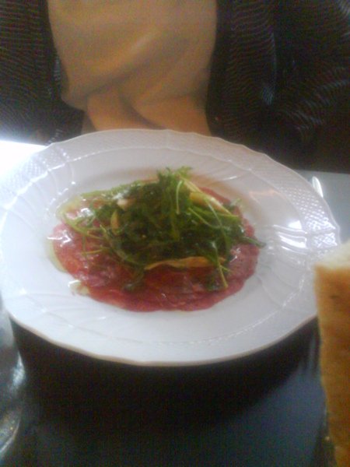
Input: Give me the longest visible dimension of the green salad garnish.
Output: Around 0.165 m, longest side.
